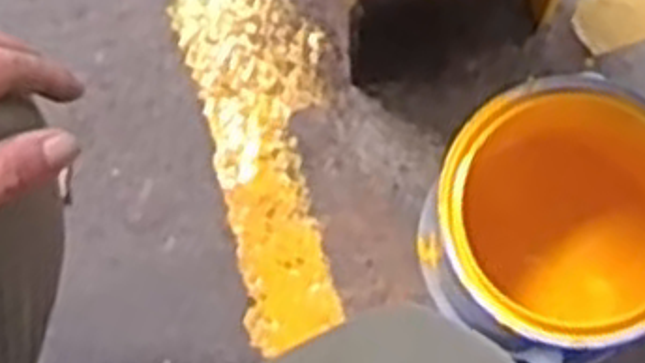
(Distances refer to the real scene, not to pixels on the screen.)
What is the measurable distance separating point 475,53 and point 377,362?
39.8 cm

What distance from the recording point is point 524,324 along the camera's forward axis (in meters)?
0.71

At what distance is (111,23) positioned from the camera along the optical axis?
36.93 inches

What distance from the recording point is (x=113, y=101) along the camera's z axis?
925 mm

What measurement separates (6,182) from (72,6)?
1.506ft

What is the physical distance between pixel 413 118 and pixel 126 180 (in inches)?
8.38

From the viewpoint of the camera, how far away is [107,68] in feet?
3.05

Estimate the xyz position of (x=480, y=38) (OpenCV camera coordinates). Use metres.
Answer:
(0.117, -0.106, 0.909)

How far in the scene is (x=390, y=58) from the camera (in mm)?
908

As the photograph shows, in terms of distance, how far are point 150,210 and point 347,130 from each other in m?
0.15

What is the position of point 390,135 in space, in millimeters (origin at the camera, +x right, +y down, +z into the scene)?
(50, -34, 913)

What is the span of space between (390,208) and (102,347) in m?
0.23

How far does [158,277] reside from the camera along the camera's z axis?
90.3 centimetres

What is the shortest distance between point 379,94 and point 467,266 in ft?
0.75

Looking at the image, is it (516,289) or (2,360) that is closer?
(2,360)

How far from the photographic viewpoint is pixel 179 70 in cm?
92.9

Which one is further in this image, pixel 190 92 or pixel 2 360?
pixel 190 92

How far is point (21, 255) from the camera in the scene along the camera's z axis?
1.840ft

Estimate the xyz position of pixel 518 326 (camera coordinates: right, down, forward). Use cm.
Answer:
(11.0, 8.2, 69.8)

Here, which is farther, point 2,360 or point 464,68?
point 464,68

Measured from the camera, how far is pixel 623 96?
0.73 metres
